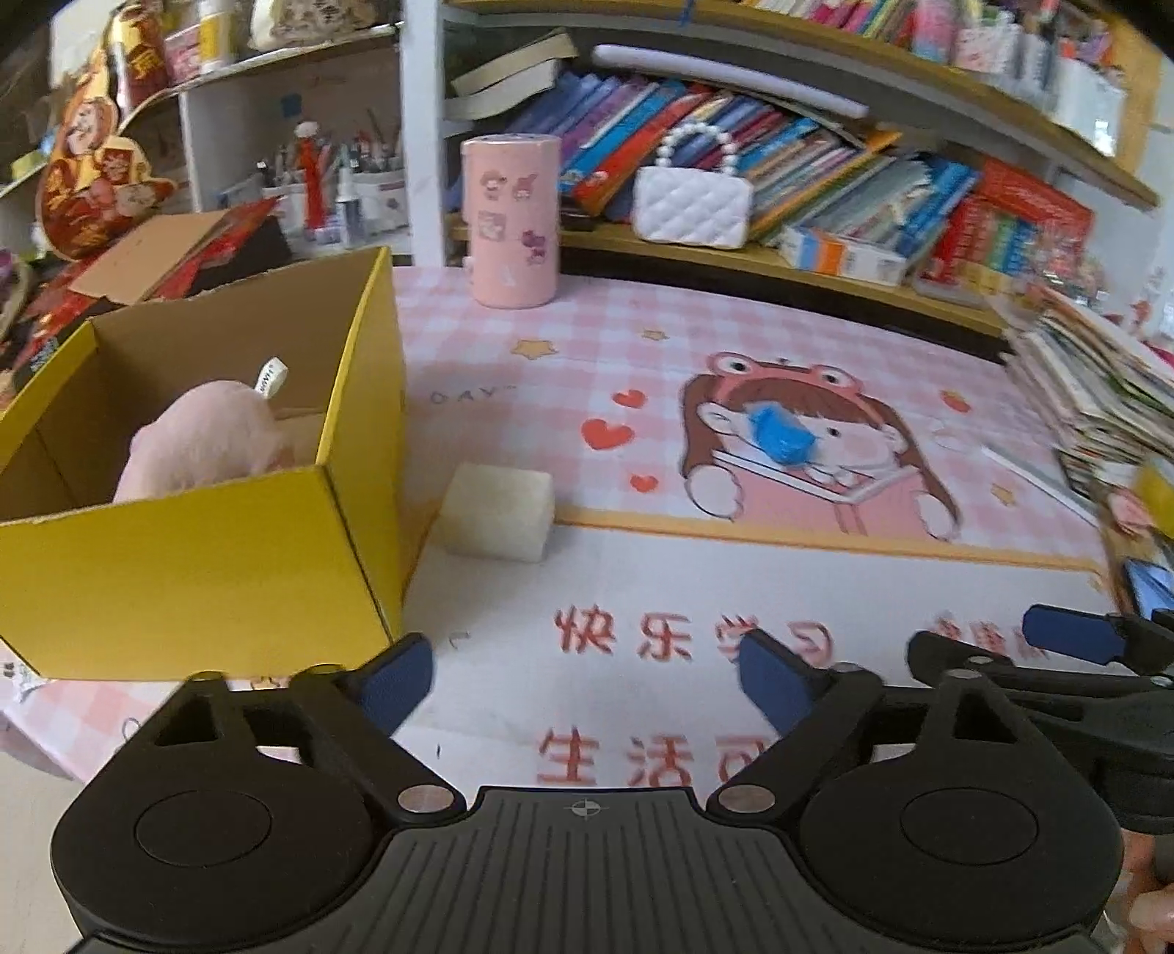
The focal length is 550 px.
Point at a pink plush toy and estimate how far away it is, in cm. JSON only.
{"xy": [218, 432], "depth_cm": 21.1}
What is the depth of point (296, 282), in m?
0.284
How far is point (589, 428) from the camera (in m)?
0.359
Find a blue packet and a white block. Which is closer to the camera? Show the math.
Blue packet: at (780, 435), depth ≈ 33.8 cm
White block: at (495, 511), depth ≈ 26.2 cm
Compare the depths: 26.2 < 33.8
Closer to the camera: white block
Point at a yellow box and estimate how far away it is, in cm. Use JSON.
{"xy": [275, 574], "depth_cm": 16.7}
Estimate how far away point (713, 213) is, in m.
0.517
